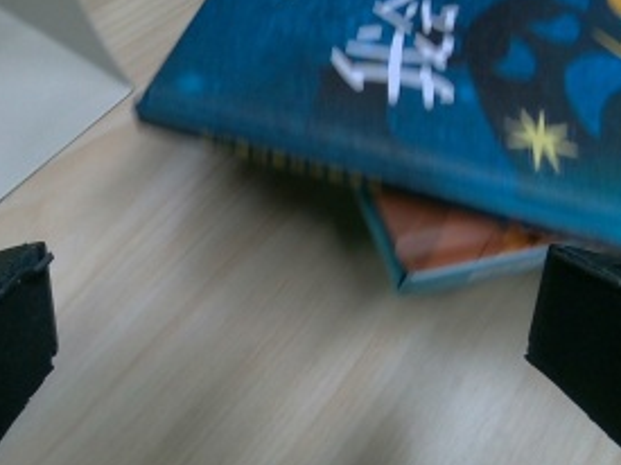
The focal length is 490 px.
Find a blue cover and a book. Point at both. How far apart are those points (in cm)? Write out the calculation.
Blue cover: pixel (502, 82), depth ~ 13.4 cm
Book: pixel (450, 244), depth ~ 11.8 cm
Gap in the image plane ~ 4.9 cm
Depth gap = 13.4 - 11.8 = 1.6 cm
Distance = sqrt(gap in the image plane**2 + depth gap**2) = sqrt(4.9**2 + 1.6**2) = 5.2 cm
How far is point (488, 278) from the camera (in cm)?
15.4
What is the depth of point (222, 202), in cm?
16.6
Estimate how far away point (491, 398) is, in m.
0.14
